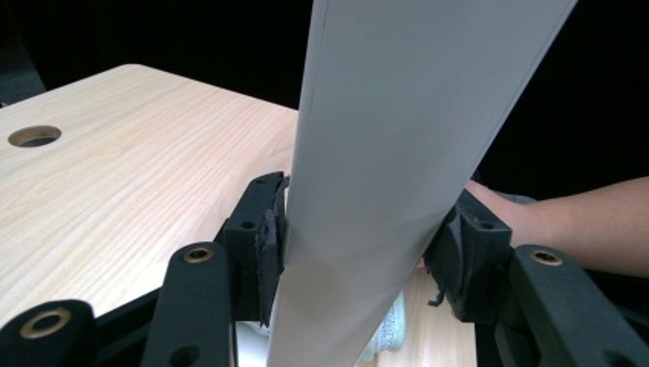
For this image, is the camera closer to the spot at <461, 263> or not, when compared with the spot at <221, 219>? Yes
How far does the camera sit from the spot at <57, 127>? Give it in centimetres. Reply in plain English. 41 centimeters from the camera.
When you look at this photo, can you tell me which of the two, the spot at <294, 240> or the spot at <478, 106>, is positioned farther away from the camera that took it? Reply in plain English. My answer is the spot at <294, 240>.
Between the spot at <415, 181> and the spot at <57, 127>, what's the distance? Give it in centimetres. Reply in plain English. roughly 49 centimeters
